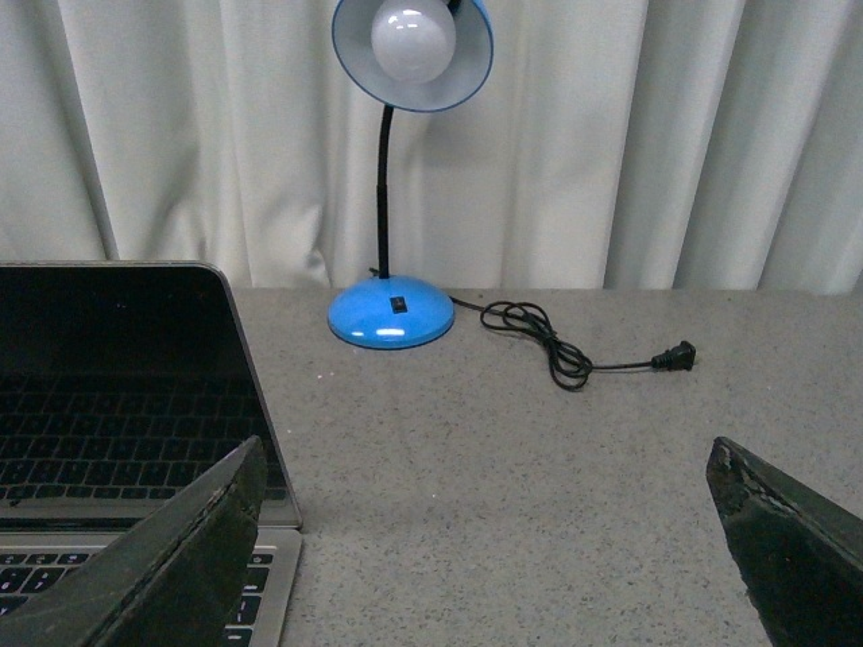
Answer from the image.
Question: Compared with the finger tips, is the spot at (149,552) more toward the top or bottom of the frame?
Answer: The spot at (149,552) is nearer the bottom of the frame than the finger tips.

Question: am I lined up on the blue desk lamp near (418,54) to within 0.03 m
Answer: no

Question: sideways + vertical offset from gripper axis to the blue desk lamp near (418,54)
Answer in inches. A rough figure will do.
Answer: It's 1 in to the left and 2 in up in the gripper's frame.

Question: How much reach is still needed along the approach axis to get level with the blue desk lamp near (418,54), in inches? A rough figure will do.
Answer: About 13 in, forward only.

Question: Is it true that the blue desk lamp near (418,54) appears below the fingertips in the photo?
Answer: No.

